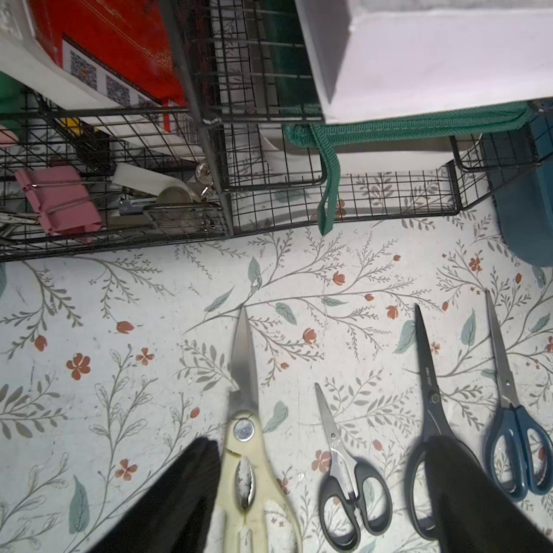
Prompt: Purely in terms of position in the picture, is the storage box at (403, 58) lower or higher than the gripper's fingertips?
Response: higher

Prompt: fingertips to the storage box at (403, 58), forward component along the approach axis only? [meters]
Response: 0.070 m

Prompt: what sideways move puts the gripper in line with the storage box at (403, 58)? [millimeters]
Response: 30 mm right

